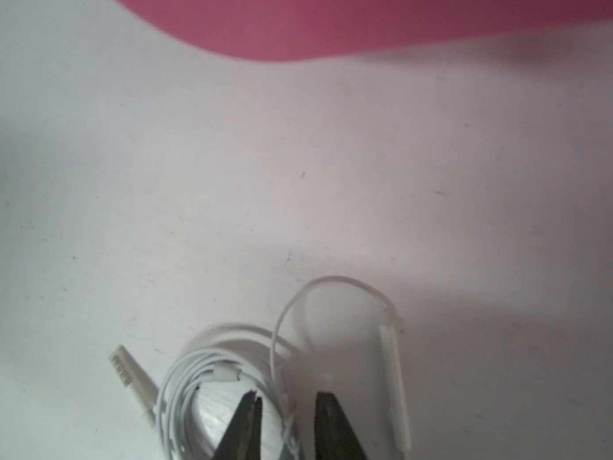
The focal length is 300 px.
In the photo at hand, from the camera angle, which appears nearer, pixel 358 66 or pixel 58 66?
pixel 358 66

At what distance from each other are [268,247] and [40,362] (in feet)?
0.378

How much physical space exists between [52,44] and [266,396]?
19.5cm

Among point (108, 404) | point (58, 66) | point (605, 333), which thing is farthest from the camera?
point (58, 66)

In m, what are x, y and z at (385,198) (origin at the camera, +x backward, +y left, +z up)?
(-0.109, -0.028, 0.010)

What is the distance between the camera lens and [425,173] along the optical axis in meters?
0.108

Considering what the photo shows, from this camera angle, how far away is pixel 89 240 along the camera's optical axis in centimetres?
12.7

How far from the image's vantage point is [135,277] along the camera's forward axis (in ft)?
0.394

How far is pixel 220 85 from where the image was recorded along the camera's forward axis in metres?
0.127

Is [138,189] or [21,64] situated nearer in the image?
[138,189]

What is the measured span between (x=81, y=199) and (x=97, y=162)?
18 mm

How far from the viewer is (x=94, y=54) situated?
14.3 cm

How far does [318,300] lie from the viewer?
4.20 inches

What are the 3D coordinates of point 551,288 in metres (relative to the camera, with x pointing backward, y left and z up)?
(-0.096, -0.074, -0.017)

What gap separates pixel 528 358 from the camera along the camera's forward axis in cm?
9.4

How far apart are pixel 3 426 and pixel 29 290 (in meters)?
0.056

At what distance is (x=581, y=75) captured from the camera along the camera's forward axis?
0.105 meters

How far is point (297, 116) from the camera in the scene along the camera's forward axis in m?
0.119

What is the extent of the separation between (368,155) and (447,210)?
0.105ft

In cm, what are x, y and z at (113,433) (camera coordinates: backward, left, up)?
(-11.1, 7.8, -7.6)

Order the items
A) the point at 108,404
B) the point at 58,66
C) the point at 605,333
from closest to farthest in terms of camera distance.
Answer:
the point at 605,333
the point at 108,404
the point at 58,66

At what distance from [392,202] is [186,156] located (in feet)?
0.280
